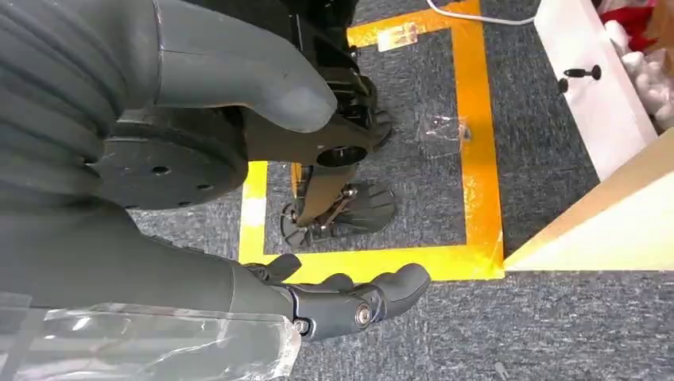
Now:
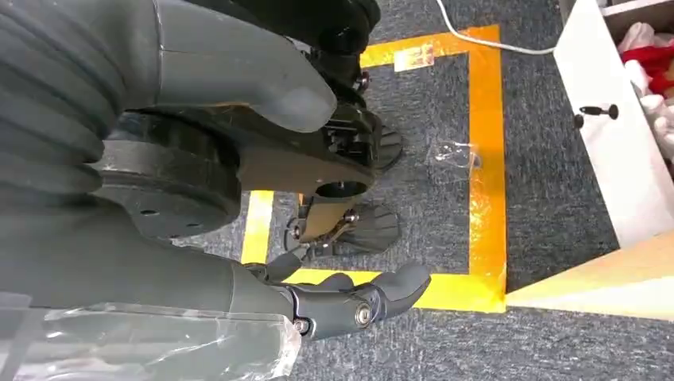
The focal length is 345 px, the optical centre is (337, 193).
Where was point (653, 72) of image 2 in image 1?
[632, 31]
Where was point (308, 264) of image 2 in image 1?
[307, 249]
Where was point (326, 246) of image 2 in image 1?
[324, 228]
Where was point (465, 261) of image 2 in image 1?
[462, 232]
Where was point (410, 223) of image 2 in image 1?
[405, 199]
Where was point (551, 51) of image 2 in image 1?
[531, 21]
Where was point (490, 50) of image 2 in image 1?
[472, 24]
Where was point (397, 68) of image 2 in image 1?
[381, 48]
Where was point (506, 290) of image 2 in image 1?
[504, 257]
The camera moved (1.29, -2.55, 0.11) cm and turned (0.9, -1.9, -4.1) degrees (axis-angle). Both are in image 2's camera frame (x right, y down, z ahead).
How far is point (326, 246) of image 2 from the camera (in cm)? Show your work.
Same point in image 1: (324, 228)
Lens distortion: small
Without the rotation = (324, 228) rotated by (-0.9, 1.9, 4.1) degrees = (333, 233)
Shift in y = 233 - 246 = -13 px
Pixels from centre = 233 - 193 = 40 px
Depth = (focal length · move down - pixels from centre · move ahead) / shift = (345 · (-2.55) - 40 · 0.11) / (-13) = (-879.75 - 4.4) / (-13) = -884.15 / (-13) = 68.0 cm
